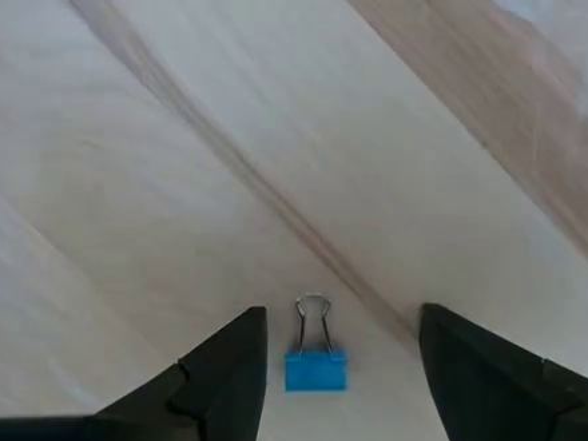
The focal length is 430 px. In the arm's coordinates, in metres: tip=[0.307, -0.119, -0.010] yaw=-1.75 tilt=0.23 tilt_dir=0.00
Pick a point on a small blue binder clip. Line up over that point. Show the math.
Small blue binder clip: pixel (316, 368)
Spot straight below the gripper: (340, 320)
Gap right in the picture: about -0.006 m
Gap up in the picture: about -0.010 m
Picture right, in the arm's axes = (cos(yaw), sin(yaw)) = (cos(-1.75), sin(-1.75)) = (-0.178, -0.984)
Picture up, in the arm's axes = (-sin(yaw), cos(yaw)) = (0.984, -0.178)
Move = gap right * picture right + gap up * picture up = -0.006 * (-0.178, -0.984) + (-0.010) * (0.984, -0.178) = (-0.009, 0.008) m
Goal = tip + move = (0.307, -0.119) + (-0.009, 0.008) = (0.298, -0.111) m
Length of the move = sqrt((-0.009)^2 + 0.008^2) = 0.012 m
Lined up before moving (within 0.02 m)? 0.012 < 0.02, so yes
